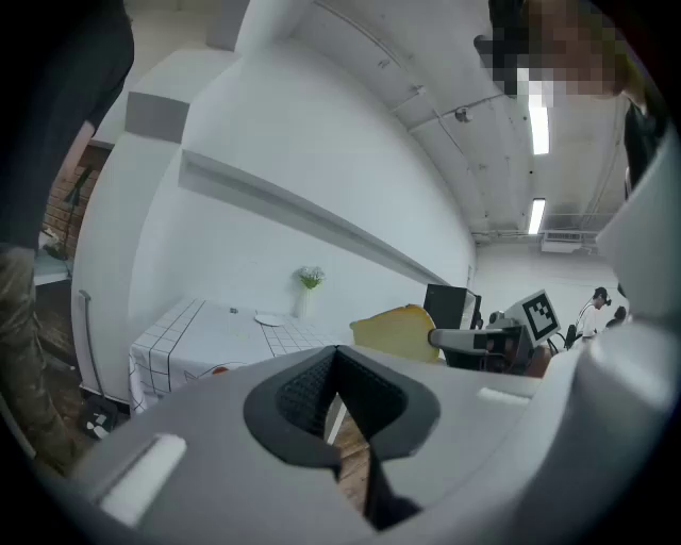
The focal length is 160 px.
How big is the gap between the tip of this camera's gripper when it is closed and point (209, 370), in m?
0.436

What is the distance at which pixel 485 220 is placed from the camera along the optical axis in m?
2.991

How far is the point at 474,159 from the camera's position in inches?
67.78

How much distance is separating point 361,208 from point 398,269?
884mm

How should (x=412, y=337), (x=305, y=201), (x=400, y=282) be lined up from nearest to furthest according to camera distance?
(x=412, y=337) < (x=305, y=201) < (x=400, y=282)

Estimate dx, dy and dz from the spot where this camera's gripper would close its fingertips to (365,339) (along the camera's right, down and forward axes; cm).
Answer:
(3.2, 5.8, 13.5)

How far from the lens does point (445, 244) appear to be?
224.9 cm

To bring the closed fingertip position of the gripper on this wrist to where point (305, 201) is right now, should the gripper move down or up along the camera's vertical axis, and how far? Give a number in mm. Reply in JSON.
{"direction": "up", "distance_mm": 470}

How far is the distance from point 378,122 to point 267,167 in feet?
4.278

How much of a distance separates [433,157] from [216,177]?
2.772m

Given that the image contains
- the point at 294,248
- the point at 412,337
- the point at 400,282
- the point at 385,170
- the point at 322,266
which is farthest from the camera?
the point at 400,282

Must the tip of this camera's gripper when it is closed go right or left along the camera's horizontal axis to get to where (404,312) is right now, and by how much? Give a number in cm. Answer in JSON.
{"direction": "right", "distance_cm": 9.0}

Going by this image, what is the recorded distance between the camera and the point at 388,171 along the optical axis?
1343 mm

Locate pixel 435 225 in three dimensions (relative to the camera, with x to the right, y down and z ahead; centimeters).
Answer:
(132.3, -62.9, 200.5)

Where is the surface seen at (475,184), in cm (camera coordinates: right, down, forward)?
(240.4, -153.4, 217.4)

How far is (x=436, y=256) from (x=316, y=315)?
1833 mm

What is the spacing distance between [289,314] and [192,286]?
618 millimetres

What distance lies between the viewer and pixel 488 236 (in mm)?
3552

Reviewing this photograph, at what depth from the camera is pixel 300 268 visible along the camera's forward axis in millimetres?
1064

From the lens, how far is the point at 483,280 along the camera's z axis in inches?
151.30

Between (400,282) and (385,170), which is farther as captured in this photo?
(400,282)

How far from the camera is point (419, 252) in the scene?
5.619 feet

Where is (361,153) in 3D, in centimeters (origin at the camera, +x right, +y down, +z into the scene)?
(16.6, -94.3, 112.7)

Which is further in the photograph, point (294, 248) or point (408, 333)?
point (294, 248)

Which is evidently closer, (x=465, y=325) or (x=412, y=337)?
(x=412, y=337)

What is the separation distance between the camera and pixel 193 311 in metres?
0.544

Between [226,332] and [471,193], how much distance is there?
3900mm
